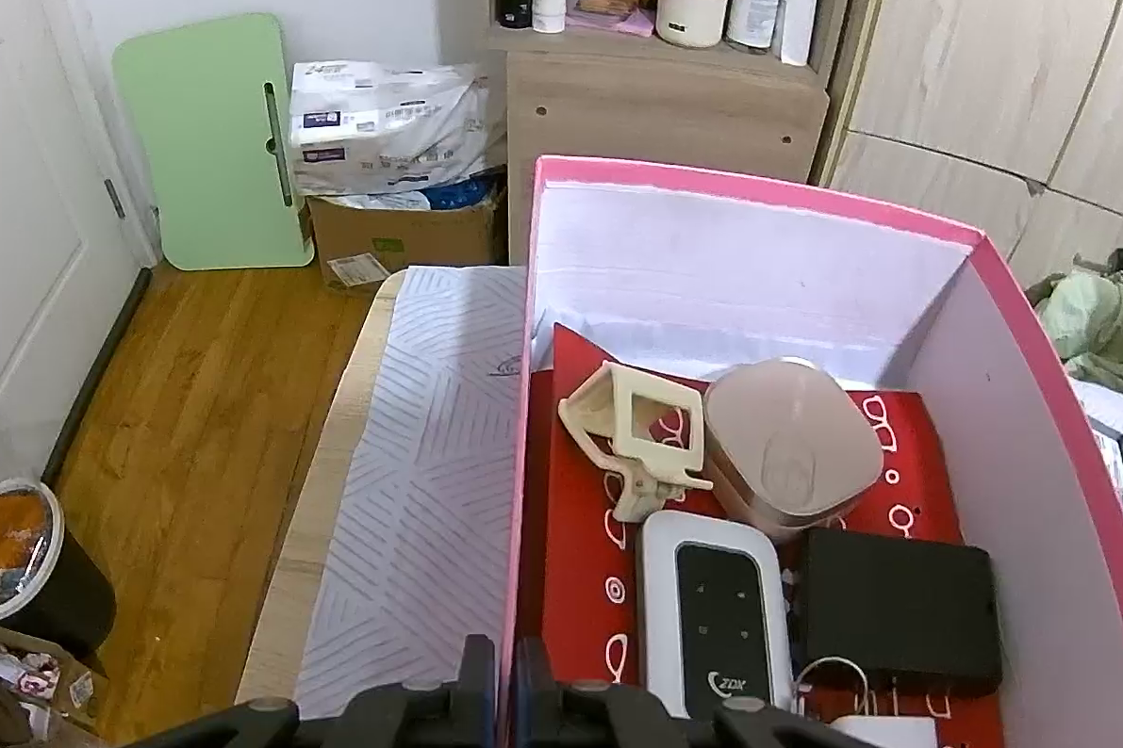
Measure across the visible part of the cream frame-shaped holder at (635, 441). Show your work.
Actual size ≈ 6.1 cm
Edge pixels: (604, 361), (679, 498)
Size in the image = √((679 − 604)² + (498 − 361)²) = 156 px
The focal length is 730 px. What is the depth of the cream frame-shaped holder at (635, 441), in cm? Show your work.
Distance from the camera = focal length × actual size ÷ size in the image = 730 × 6.1 ÷ 156 = 28.5 cm
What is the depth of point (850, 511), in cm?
28.6
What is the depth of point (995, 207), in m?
0.857
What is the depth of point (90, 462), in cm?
112.3
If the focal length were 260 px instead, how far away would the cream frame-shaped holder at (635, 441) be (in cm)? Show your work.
Distance from the camera = focal length × actual size ÷ size in the image = 260 × 6.1 ÷ 156 = 10.2 cm
